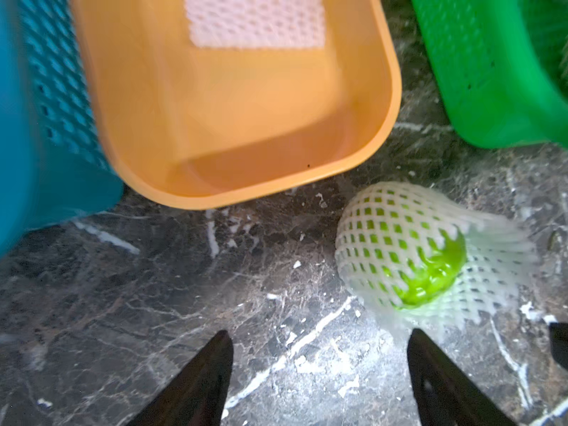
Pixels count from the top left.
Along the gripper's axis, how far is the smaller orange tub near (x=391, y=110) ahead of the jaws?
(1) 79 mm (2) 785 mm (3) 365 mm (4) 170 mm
1
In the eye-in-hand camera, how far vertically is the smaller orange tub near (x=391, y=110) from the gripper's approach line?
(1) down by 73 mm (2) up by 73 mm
2
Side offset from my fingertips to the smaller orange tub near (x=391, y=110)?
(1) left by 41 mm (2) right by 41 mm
2
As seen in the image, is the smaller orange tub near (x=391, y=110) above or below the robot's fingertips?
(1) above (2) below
1
